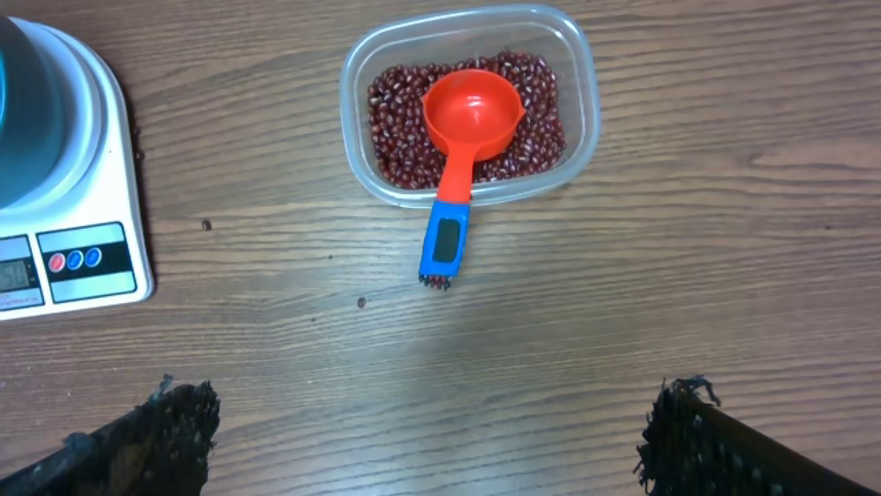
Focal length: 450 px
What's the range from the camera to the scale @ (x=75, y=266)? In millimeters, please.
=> Approximately 340 mm
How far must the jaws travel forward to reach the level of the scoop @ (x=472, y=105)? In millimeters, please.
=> Approximately 255 mm
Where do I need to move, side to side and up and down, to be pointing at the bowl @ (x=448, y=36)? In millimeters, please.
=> Right 6 mm, then up 75 mm
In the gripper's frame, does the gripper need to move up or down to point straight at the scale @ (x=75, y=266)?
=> Down
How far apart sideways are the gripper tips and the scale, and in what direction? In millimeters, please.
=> Left 279 mm
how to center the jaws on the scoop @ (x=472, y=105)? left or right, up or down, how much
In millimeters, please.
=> Right 24 mm, then up 30 mm
